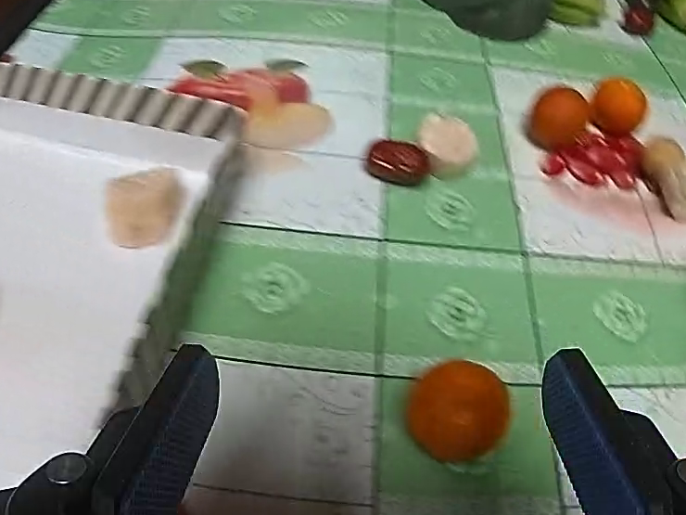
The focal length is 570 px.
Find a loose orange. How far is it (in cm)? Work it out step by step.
Pixel: (458, 412)
Opposite edges: (405, 407), (511, 415)
Span in pixels = √((511 - 405)² + (415 - 407)²) = 106 px
Physical span ≈ 3.1 cm
Distance = focal length · physical span / span in pixels = 570 · 3.1 / 106 = 16.7 cm
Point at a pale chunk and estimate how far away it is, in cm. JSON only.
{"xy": [143, 208], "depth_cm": 19.9}
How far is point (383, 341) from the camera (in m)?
0.196
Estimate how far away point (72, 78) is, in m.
0.216
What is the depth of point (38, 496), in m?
0.063
